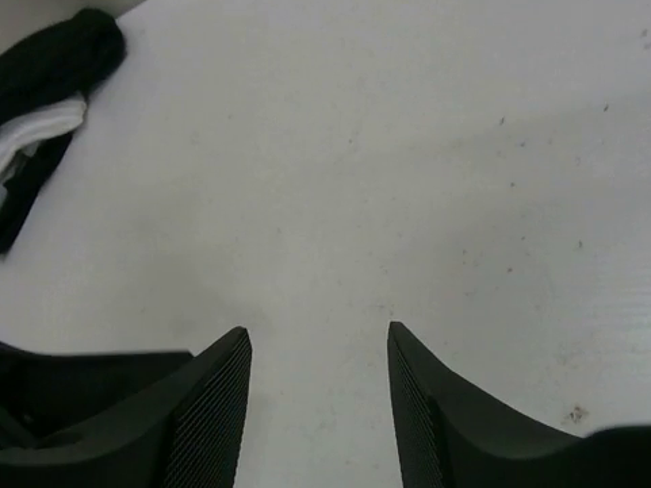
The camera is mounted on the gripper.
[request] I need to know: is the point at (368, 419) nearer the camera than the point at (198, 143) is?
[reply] yes
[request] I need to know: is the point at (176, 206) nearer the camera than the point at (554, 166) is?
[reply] no
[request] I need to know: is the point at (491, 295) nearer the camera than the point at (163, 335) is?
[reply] yes
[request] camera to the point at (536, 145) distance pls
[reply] 11.0 in from the camera.
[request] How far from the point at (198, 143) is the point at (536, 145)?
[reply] Roughly 11.3 in in a straight line.
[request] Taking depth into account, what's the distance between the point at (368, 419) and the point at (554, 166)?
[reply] Approximately 6.5 in.
